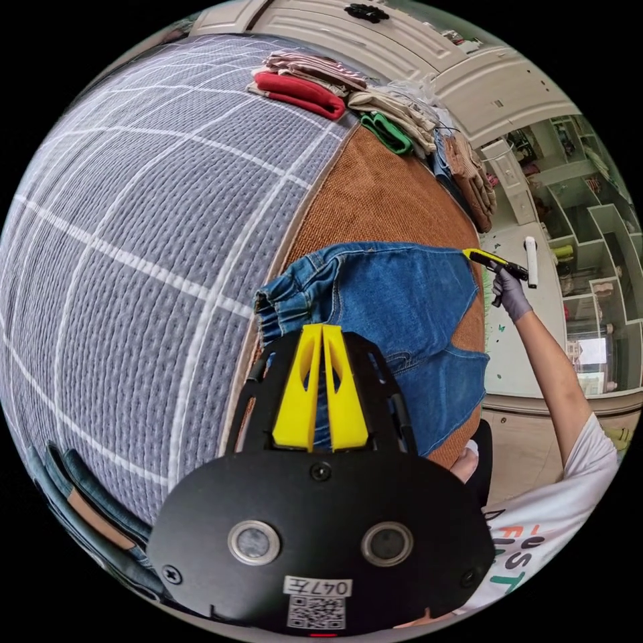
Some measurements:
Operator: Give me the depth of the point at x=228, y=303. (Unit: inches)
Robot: 7.4 inches.
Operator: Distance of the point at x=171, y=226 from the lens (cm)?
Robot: 15.8 centimeters.
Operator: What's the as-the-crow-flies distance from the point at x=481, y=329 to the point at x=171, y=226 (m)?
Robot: 0.854 meters.
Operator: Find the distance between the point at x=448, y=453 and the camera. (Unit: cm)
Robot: 37.3 centimeters.
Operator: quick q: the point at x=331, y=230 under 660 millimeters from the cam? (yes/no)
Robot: Yes.
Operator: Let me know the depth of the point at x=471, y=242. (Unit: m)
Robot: 0.594 meters.
